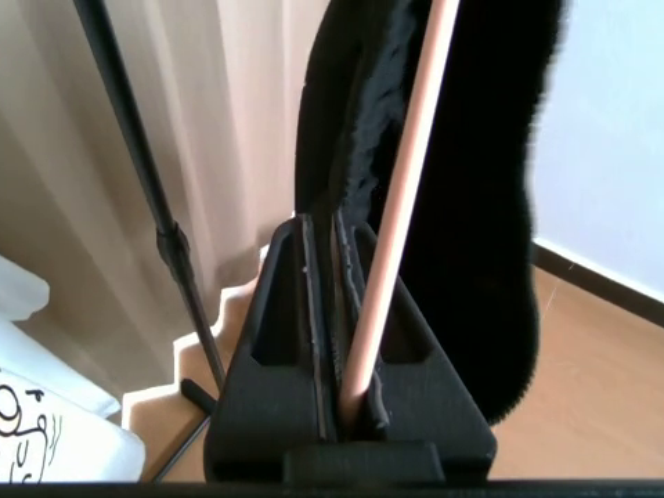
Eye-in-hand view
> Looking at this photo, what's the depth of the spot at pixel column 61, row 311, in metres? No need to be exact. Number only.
0.73
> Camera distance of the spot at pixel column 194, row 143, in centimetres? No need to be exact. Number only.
83
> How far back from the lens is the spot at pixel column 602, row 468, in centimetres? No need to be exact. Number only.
120
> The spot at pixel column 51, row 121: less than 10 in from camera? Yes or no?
No.
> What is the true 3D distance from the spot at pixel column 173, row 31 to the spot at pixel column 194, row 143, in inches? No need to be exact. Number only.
9
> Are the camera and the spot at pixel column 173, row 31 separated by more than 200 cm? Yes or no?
No.
